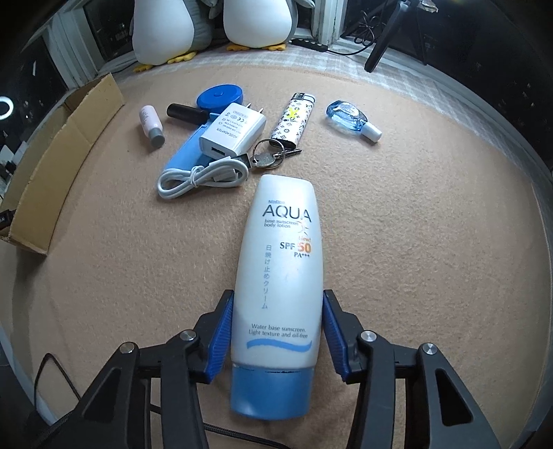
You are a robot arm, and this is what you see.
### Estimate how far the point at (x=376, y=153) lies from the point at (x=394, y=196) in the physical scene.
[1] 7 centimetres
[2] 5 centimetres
2

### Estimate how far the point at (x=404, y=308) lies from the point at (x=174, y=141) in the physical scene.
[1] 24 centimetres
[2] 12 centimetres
1

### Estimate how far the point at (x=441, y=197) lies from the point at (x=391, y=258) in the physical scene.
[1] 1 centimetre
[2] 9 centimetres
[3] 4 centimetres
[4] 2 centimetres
2

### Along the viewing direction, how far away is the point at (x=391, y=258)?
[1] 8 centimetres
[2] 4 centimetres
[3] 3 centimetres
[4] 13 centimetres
4

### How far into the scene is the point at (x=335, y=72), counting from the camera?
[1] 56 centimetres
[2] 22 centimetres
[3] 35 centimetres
2

